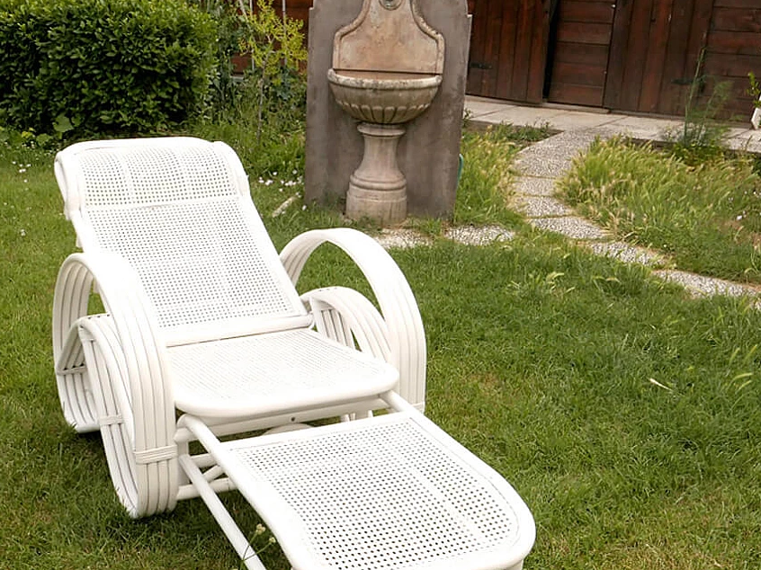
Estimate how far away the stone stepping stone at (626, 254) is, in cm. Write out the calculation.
Opposite edges: (591, 244), (663, 264)
Actual size ~ 36.7 cm
Apparent size = sqrt((663 - 591)**2 + (264 - 244)**2) = 75 px
Focal length ~ 910 px
Depth = focal length * actual size / apparent size = 910 * 36.7 / 75 = 445.3 cm
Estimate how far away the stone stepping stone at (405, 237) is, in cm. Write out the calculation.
Opposite edges: (377, 241), (427, 237)
Actual size ~ 26.6 cm
Apparent size = sqrt((427 - 377)**2 + (241 - 237)**2) = 50 px
Depth = focal length * actual size / apparent size = 910 * 26.6 / 50 = 484.1 cm
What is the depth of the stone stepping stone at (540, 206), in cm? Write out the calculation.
Opposite edges: (520, 209), (571, 209)
Actual size ~ 29.6 cm
Apparent size = 571 - 520 = 51 px
Depth = focal length * actual size / apparent size = 910 * 29.6 / 51 = 528.2 cm
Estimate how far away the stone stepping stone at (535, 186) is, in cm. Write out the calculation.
Opposite edges: (514, 185), (554, 188)
Actual size ~ 25.3 cm
Apparent size = sqrt((554 - 514)**2 + (188 - 185)**2) = 40 px
Depth = focal length * actual size / apparent size = 910 * 25.3 / 40 = 575.6 cm
